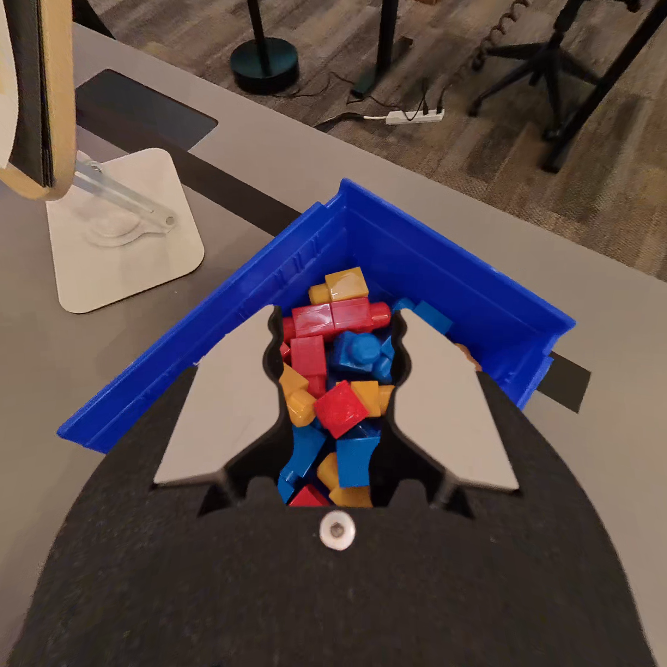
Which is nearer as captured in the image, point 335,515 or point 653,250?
point 335,515

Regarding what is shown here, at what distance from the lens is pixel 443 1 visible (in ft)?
6.07

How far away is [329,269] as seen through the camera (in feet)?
1.02

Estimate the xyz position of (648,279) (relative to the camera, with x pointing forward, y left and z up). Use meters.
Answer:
(0.318, -0.354, 0.061)

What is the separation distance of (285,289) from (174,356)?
108 mm

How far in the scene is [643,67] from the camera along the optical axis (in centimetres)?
157.3

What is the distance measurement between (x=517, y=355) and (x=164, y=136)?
0.54 m

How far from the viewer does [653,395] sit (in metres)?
0.28

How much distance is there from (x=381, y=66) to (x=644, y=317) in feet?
6.25

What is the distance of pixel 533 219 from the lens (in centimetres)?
123.9

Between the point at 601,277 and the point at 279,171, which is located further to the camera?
the point at 279,171

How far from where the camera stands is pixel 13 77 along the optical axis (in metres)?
0.14

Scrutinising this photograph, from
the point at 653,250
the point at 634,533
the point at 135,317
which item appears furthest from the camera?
the point at 653,250

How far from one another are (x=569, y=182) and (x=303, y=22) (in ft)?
6.14

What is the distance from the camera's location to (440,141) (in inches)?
55.76

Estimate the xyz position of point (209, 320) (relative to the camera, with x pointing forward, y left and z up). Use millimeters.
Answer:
(220, 96, 10)

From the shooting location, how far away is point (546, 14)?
1773 millimetres

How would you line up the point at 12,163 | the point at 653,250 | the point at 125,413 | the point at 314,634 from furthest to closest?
the point at 653,250 → the point at 125,413 → the point at 12,163 → the point at 314,634

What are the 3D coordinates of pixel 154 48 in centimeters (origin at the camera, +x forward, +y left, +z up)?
(174.2, 109.1, 173.2)

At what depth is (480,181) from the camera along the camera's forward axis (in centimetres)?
132.0

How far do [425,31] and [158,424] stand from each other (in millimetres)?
2576

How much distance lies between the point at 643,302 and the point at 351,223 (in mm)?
332

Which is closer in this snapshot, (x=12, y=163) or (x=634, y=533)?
(x=12, y=163)
